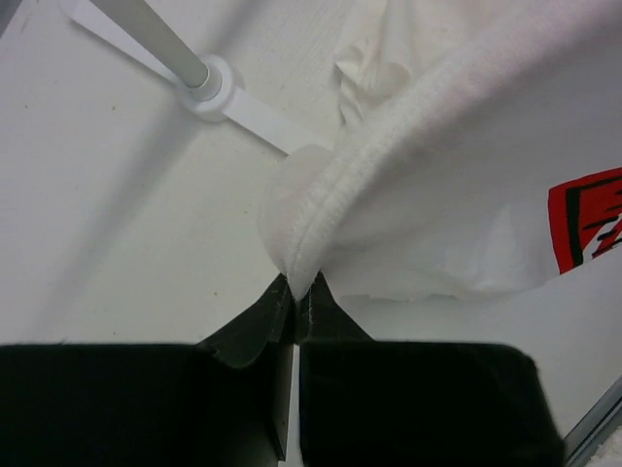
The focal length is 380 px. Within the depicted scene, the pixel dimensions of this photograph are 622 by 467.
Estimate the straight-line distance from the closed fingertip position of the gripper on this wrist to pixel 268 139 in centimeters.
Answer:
22.5

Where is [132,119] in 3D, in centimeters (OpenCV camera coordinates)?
(-18.7, -12.3, 39.0)

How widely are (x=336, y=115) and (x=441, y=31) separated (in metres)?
0.11

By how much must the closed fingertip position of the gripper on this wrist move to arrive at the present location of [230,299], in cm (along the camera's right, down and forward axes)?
(-7.6, 4.3, 22.4)

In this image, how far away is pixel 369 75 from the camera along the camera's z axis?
34.2 cm

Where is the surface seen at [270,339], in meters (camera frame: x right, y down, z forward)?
(-0.010, 0.023, 0.086)

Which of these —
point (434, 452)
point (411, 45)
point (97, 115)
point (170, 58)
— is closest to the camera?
point (434, 452)

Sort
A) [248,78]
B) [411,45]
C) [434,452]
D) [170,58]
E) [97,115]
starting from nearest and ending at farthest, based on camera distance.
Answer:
[434,452] < [170,58] < [411,45] < [248,78] < [97,115]

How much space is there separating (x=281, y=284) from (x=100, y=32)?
39.5 centimetres

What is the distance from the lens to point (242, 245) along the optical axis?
1.215ft

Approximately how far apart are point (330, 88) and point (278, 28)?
3.10 inches

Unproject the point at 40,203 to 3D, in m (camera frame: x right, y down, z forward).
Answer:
(-0.301, -0.038, 0.413)

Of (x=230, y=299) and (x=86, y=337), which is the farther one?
(x=86, y=337)

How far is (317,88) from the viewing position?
1.160ft

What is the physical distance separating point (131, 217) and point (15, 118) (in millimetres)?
183

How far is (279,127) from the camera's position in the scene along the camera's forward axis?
343 millimetres

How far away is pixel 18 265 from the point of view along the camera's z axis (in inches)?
16.53

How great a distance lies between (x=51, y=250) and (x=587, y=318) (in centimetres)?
52.8

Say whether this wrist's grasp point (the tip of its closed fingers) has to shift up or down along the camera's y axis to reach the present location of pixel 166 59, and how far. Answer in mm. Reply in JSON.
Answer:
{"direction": "up", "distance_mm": 150}

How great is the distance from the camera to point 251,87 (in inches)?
14.39

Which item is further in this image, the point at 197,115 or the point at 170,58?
the point at 197,115

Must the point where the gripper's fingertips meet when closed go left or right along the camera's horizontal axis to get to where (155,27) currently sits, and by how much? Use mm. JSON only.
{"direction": "left", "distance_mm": 101}

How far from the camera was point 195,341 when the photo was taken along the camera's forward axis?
1.251 ft

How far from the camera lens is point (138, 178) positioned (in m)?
0.39

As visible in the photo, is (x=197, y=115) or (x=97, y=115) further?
(x=97, y=115)

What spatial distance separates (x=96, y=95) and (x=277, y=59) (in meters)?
0.20

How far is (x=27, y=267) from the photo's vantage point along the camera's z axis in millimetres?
418
